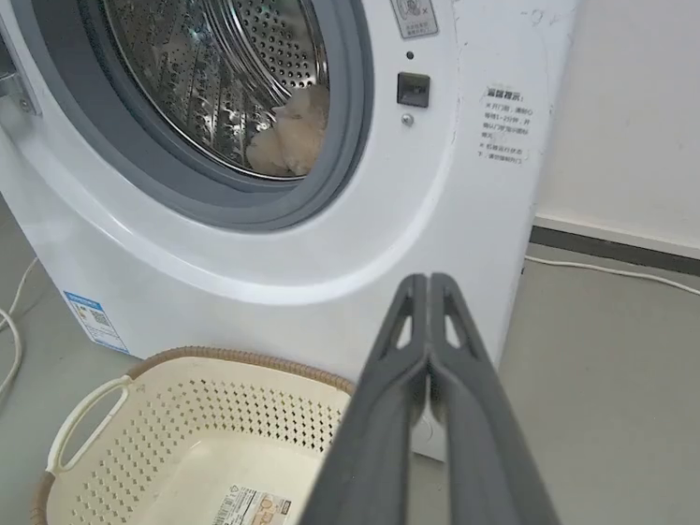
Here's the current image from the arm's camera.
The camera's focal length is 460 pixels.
depth difference (the surface at column 655, row 216 farther than the surface at column 234, row 226) (inches) = 11.4
the surface at column 436, row 91 range from camera (inches) = 11.9
dist the surface at column 655, row 216 to the surface at column 234, row 226 (inches) = 29.0
the surface at column 693, row 73 distance to camera (inches) = 24.3
the surface at column 232, row 179 distance from viewpoint (inches) = 21.1
sensor-to-surface at column 182, row 131 distance (inches) = 22.0
the surface at column 177, row 175 z distance from camera (inches) = 20.2
the surface at column 436, row 91 to the surface at column 693, row 73 straight line (inches) = 23.0
